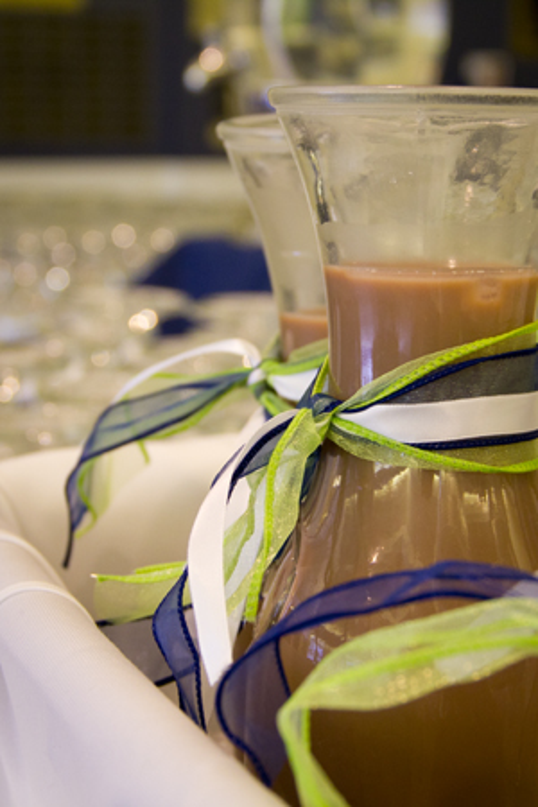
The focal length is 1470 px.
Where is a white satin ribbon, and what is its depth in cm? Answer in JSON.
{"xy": [212, 565], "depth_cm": 36.1}
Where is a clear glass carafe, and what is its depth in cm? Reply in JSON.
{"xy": [280, 225], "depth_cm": 46.9}
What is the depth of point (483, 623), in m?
0.324
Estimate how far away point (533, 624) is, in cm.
32.3
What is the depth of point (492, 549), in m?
0.361
